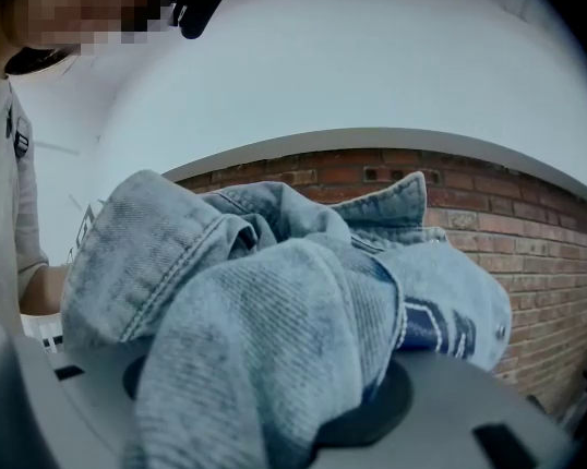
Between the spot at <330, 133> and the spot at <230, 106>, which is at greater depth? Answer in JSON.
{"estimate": "spot at <230, 106>"}
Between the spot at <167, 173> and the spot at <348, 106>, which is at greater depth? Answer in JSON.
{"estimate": "spot at <167, 173>"}
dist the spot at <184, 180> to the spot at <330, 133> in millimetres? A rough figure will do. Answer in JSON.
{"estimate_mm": 635}
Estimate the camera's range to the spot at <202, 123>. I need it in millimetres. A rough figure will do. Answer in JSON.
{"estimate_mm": 432}
